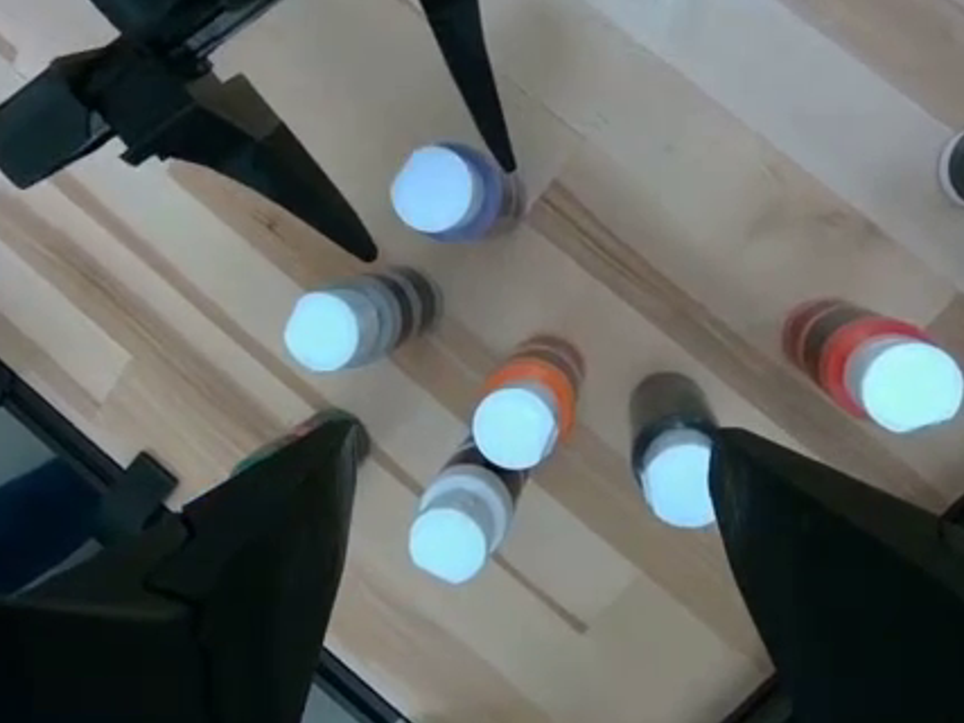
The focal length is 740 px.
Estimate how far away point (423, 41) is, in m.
0.322
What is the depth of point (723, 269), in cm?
30.9
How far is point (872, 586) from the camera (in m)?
0.070
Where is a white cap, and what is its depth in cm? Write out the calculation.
Location: (434, 188)
Edges: (404, 221), (465, 161)
Span in pixels = sqrt((465 - 404)**2 + (221 - 161)**2) = 86 px
True span ~ 2.7 cm
Distance from the camera = focal length * true span / span in pixels = 740 * 2.7 / 86 = 23.2 cm
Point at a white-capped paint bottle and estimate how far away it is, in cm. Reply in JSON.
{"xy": [355, 317], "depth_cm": 24.0}
